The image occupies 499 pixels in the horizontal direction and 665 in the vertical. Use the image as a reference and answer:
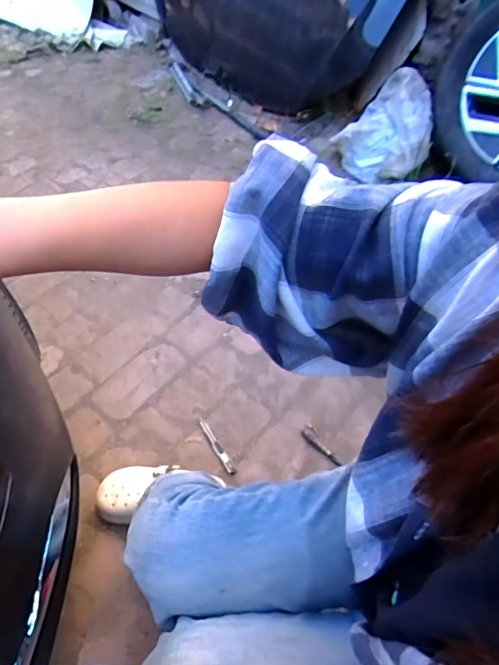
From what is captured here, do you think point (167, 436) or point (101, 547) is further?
point (167, 436)

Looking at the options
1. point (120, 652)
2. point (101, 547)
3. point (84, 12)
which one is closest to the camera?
point (120, 652)

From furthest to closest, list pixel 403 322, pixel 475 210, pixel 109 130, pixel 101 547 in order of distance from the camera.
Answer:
pixel 109 130
pixel 101 547
pixel 403 322
pixel 475 210

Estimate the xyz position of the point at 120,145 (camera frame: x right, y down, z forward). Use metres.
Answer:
(-0.477, -0.691, 1.636)

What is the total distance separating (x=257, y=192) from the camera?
0.317 m

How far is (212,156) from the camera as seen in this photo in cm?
165.4

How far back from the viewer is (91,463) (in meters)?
0.942

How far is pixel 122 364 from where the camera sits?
3.617ft

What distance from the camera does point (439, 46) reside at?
1.627 m

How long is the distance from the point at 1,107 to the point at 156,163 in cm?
72.4

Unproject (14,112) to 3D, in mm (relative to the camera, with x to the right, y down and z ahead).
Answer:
(-938, -879, 1771)

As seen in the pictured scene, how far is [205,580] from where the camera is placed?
0.424 metres

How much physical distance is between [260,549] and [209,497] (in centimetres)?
7.6

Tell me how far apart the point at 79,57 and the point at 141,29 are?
1.437 feet

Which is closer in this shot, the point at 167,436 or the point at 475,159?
the point at 167,436

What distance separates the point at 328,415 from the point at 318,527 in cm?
55.6

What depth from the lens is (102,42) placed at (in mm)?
2078

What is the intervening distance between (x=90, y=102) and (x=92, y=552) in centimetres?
166.4

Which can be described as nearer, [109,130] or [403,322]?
[403,322]

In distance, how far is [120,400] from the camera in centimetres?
102.7

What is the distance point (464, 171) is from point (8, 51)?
203.6 centimetres

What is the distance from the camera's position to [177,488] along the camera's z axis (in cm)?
50.9

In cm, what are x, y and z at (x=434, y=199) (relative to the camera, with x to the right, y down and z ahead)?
(11.6, -8.3, 27.9)
